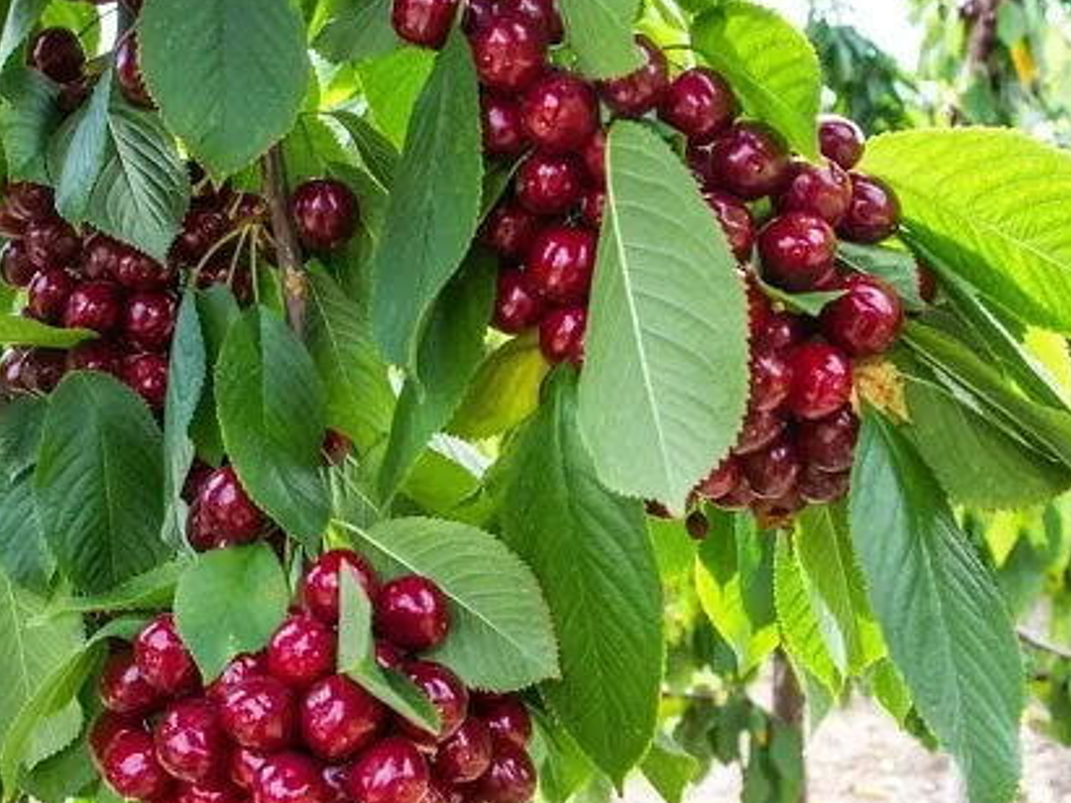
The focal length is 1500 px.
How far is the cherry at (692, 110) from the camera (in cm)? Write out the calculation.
Opposite edges: (672, 81), (730, 127)
True size ≈ 2.9 cm
Apparent size = √((730 - 672)² + (127 - 81)²) = 74 px
Depth = focal length × true size / apparent size = 1500 × 2.9 / 74 = 58.8 cm
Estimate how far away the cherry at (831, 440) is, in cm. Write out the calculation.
Opposite edges: (838, 410), (838, 473)
True size ≈ 2.4 cm
Apparent size = 473 - 410 = 63 px
Depth = focal length × true size / apparent size = 1500 × 2.4 / 63 = 57.1 cm
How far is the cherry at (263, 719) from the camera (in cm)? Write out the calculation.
Opposite edges: (219, 715), (297, 715)
True size ≈ 2.9 cm
Apparent size = 297 - 219 = 78 px
Depth = focal length × true size / apparent size = 1500 × 2.9 / 78 = 55.8 cm
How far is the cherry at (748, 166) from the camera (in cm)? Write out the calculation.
Opposite edges: (709, 159), (788, 159)
True size ≈ 3.0 cm
Apparent size = 788 - 709 = 79 px
Depth = focal length × true size / apparent size = 1500 × 3.0 / 79 = 57.0 cm
